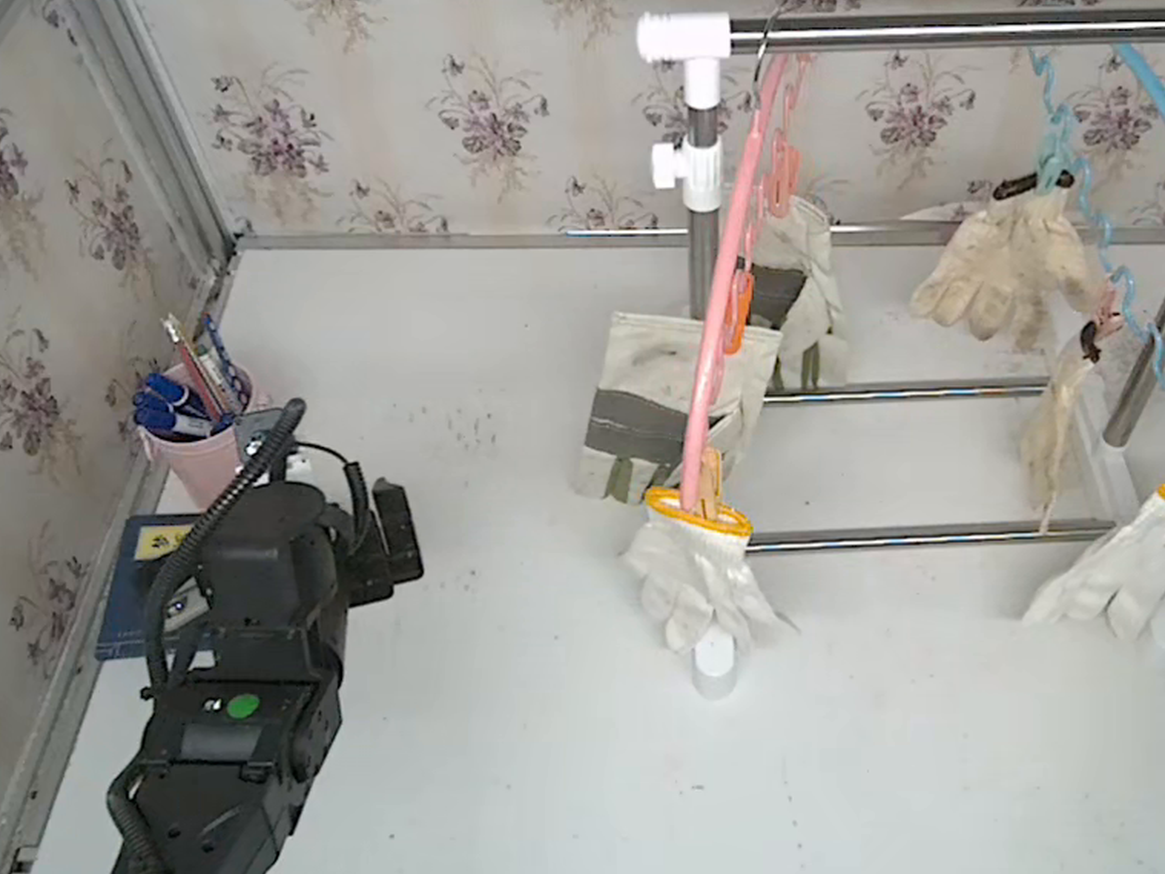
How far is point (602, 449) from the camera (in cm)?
92.1
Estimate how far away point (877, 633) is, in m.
0.935
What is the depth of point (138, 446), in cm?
95.7
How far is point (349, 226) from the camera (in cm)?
125.5
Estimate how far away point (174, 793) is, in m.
0.531
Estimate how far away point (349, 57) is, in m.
1.107
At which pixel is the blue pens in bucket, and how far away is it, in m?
(203, 393), 0.980 m
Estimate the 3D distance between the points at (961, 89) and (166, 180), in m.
0.833
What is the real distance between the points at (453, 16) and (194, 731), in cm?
72.1
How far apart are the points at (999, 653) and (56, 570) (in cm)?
81.7
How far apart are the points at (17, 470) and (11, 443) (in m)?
0.029
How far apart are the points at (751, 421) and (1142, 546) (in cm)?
30.7
